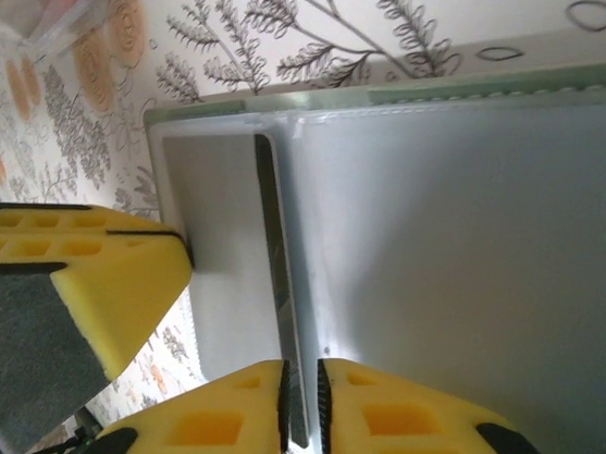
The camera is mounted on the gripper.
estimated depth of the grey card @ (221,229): 5.1 inches.
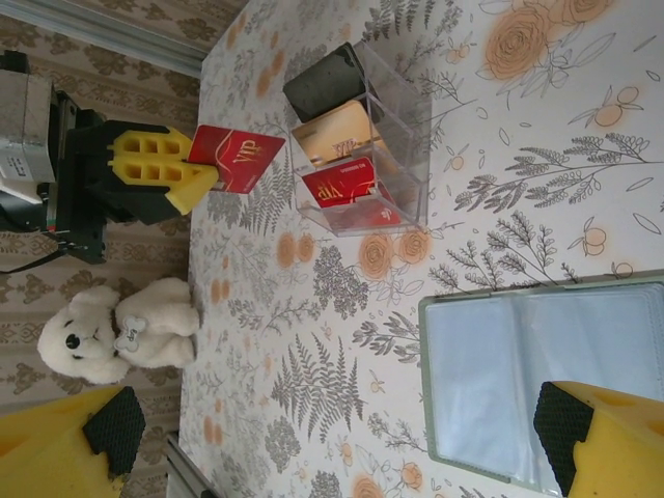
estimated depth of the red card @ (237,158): 10.6 inches.
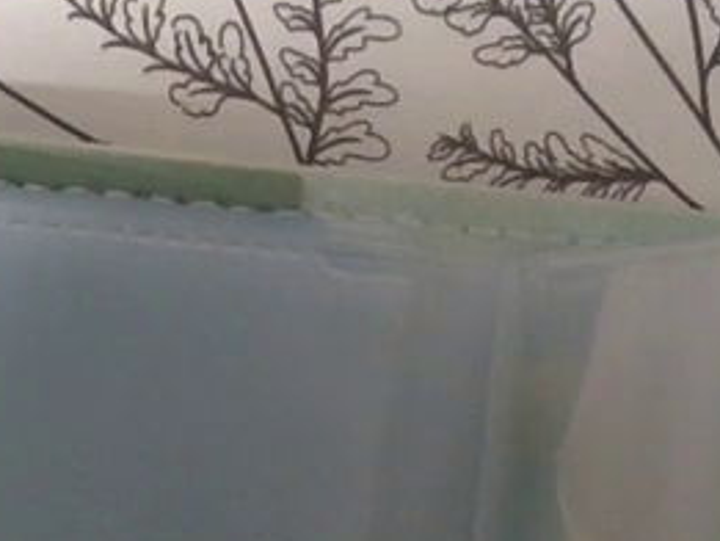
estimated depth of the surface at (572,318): 3.4 inches.
